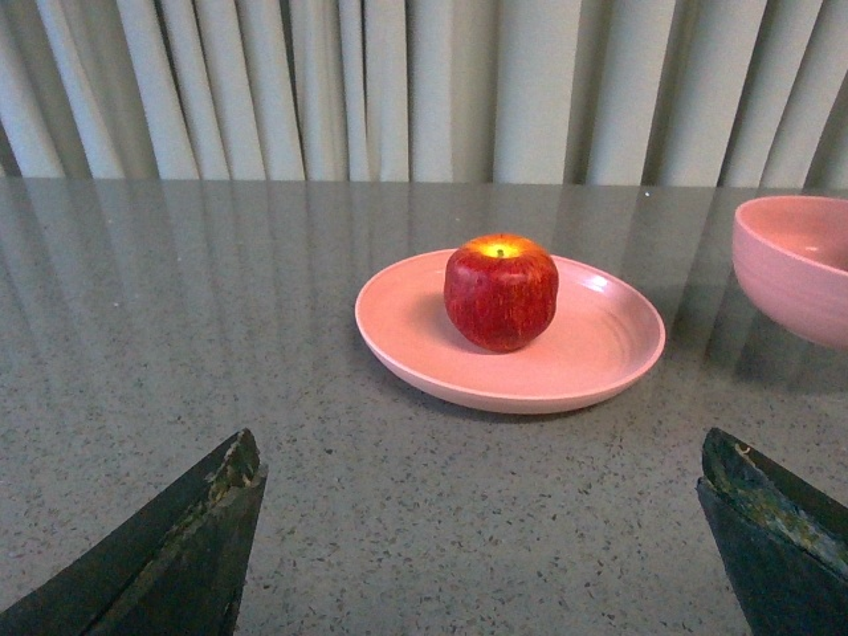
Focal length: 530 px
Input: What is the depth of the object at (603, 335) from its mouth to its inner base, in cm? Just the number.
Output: 2.4
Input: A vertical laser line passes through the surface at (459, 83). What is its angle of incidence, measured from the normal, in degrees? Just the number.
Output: 87
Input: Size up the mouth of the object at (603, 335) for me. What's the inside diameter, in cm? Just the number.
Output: 18.5
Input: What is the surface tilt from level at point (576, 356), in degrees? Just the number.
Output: 2
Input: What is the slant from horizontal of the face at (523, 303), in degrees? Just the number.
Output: 87
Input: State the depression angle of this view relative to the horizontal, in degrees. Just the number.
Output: 28
